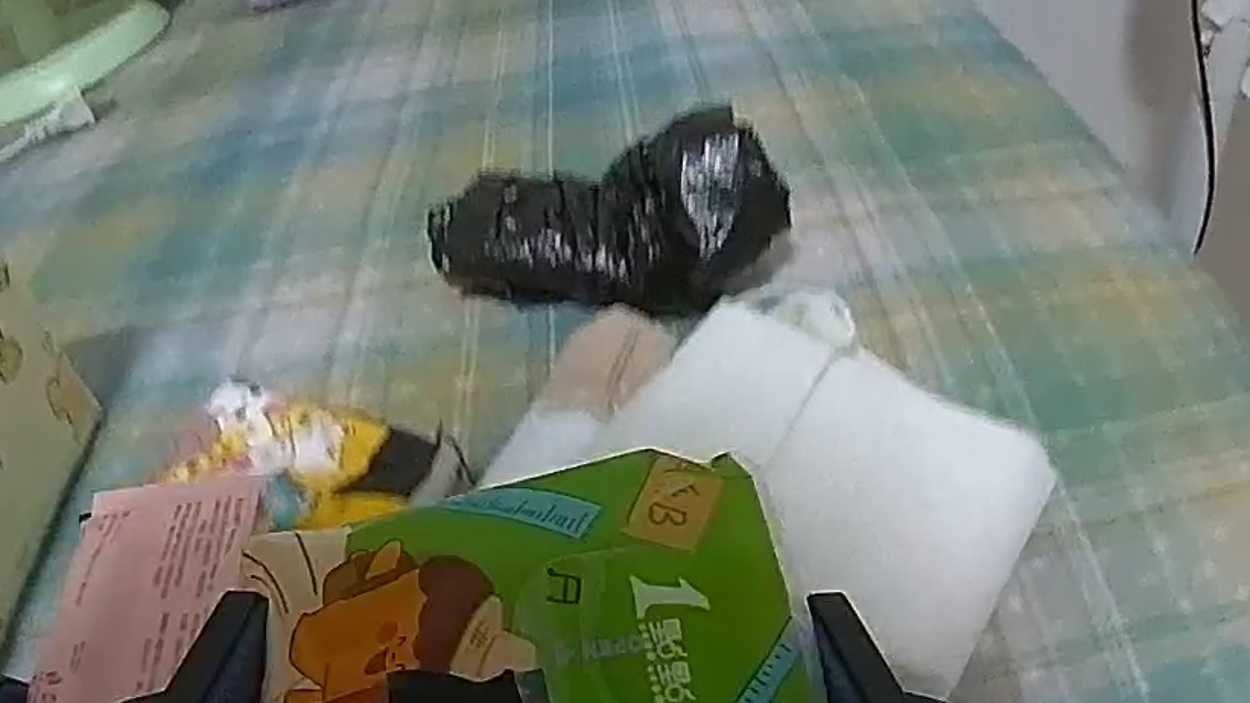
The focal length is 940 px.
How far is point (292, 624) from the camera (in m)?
0.109
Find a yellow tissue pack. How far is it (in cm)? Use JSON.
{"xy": [314, 446], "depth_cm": 21.8}
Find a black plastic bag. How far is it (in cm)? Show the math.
Location: (618, 225)
Opposite edges: (455, 286), (788, 185)
Size in the image = √((788 - 455)² + (286 - 185)²) = 348 px
Actual size ≈ 10.2 cm
Distance = focal length · actual size / size in the image = 940 · 10.2 / 348 = 27.6 cm
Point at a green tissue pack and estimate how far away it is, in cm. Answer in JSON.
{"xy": [542, 621], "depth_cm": 10.3}
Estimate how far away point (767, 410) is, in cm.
19.1
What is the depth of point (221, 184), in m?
0.387
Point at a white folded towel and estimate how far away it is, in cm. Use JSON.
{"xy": [846, 499], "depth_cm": 17.4}
